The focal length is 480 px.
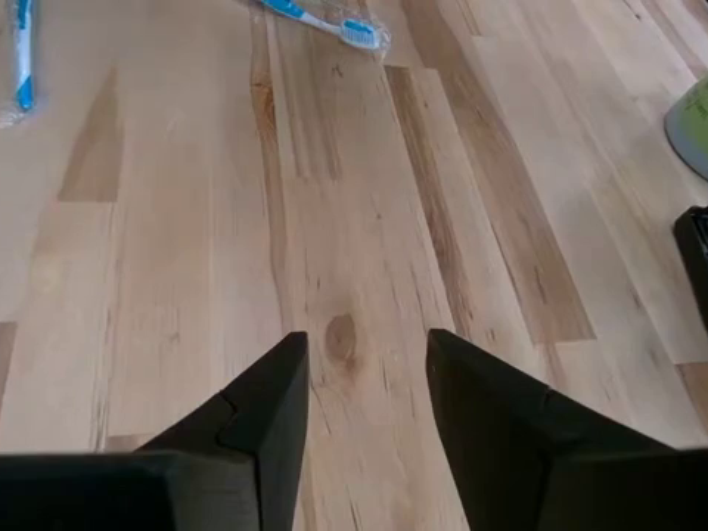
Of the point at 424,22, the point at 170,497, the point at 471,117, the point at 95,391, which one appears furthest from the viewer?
the point at 424,22

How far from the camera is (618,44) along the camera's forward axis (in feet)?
1.511

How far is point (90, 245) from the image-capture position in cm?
24.3

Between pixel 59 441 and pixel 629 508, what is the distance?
218mm

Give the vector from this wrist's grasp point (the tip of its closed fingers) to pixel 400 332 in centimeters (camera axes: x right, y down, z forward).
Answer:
(2.0, 1.7, 14.9)

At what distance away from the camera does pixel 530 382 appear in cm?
7.9

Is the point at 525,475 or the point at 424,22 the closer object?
the point at 525,475

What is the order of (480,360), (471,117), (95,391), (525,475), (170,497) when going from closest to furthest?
(170,497)
(525,475)
(480,360)
(95,391)
(471,117)

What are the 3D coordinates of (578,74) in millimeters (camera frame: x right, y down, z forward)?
(195, -166, 422)

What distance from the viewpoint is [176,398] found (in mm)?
215

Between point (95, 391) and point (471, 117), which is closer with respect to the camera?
point (95, 391)

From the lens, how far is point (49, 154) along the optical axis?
0.867ft

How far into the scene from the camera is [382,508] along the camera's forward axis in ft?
0.698

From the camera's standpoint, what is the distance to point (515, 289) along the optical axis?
0.954 ft

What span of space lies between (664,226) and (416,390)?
0.233 m

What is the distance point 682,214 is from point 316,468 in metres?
0.305

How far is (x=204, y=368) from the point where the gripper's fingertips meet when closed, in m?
0.142

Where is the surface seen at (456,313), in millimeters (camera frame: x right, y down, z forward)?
(57, 27, 273)

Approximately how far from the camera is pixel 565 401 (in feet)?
0.234

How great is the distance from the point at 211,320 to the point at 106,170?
0.113 m

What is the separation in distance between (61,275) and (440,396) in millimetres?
213

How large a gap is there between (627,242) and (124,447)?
328 millimetres

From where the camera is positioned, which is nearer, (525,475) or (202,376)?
(525,475)

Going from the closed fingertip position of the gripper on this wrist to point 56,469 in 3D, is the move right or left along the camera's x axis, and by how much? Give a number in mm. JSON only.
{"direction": "left", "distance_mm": 26}

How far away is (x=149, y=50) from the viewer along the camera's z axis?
12.71 inches

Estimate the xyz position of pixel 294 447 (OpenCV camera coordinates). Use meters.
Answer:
(-0.010, 0.031, 0.082)

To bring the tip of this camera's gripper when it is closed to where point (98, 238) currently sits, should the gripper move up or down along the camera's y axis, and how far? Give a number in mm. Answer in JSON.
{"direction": "up", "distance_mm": 33}
